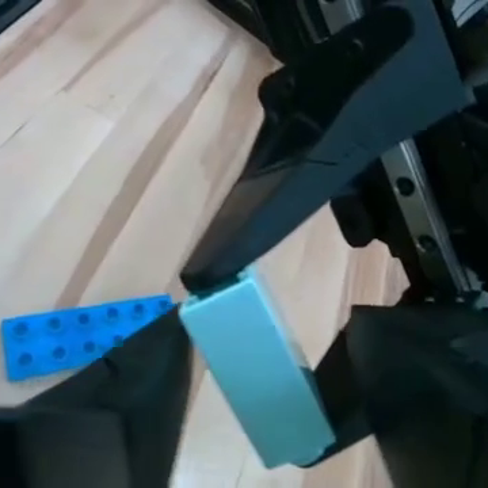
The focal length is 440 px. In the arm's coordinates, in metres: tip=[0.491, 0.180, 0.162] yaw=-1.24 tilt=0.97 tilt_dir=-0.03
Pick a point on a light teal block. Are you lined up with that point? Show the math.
Light teal block: at (259, 366)
Where the gripper would land if lowered straight down: (106, 418)
Error right in the image ≈ -0.013 m (measured parallel to the ground, though from here the point appears right of the landing spot)
Error up in the image ≈ -0.016 m (measured parallel to the ground, though from here the point appears above the landing spot)
Image right, in the arm's axes = (cos(yaw), sin(yaw)) = (cos(-1.24), sin(-1.24)) = (0.325, -0.946)
Image up, in the arm's axes = (-sin(yaw), cos(yaw)) = (0.946, 0.325)
Move = error right × image right + error up × image up = -0.013 × (0.325, -0.946) + (-0.016) × (0.946, 0.325) = (-0.019, 0.007) m
Goal = tip + move = (0.491, 0.180) + (-0.019, 0.007) = (0.472, 0.187) m
Distance to move = √((-0.019)² + 0.007²) = 0.02025 m
Lined up (within 0.02 m)? 0.02025 ≥ 0.02, so no
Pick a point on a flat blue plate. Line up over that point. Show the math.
Flat blue plate: at (76, 336)
Where the gripper would land if lowered straight down: (106, 418)
Error right in the image ≈ -0.026 m
Error up in the image ≈ 0.039 m
Image right, in the arm's axes = (cos(yaw), sin(yaw)) = (cos(-1.24), sin(-1.24)) = (0.325, -0.946)
Image up, in the arm's axes = (-sin(yaw), cos(yaw)) = (0.946, 0.325)
Move = error right × image right + error up × image up = -0.026 × (0.325, -0.946) + 0.039 × (0.946, 0.325) = (0.028, 0.037) m
Goal = tip + move = (0.491, 0.180) + (0.028, 0.037) = (0.519, 0.217) m
Distance to move = √(0.028² + 0.037²) = 0.046 m
Lined up to begin with (within 0.02 m)? 0.046 ≥ 0.02, so no
